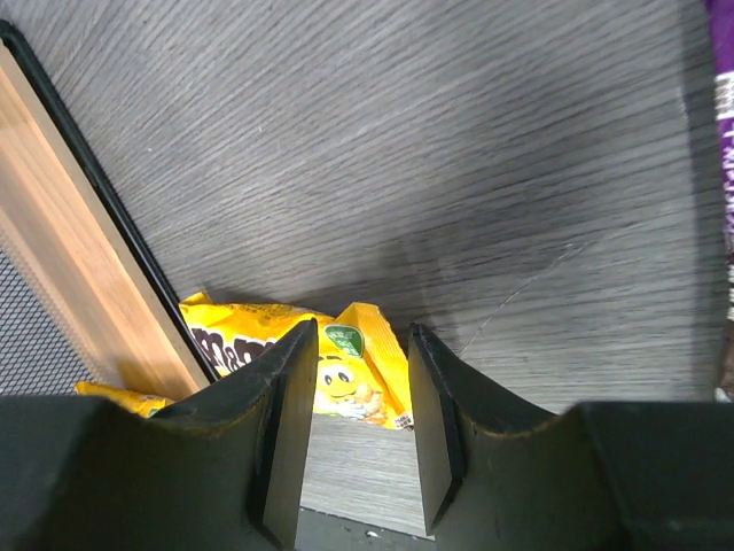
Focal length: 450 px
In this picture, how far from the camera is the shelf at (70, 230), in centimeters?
Looks like 24.0 cm.

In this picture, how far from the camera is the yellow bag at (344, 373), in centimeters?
Looks like 16.3 cm.

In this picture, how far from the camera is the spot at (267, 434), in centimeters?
Looks like 8.0 cm.

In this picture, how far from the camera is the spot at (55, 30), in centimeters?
Looks like 19.0 cm.

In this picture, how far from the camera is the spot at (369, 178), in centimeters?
Looks like 14.5 cm.

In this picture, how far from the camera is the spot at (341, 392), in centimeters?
Looks like 16.9 cm.

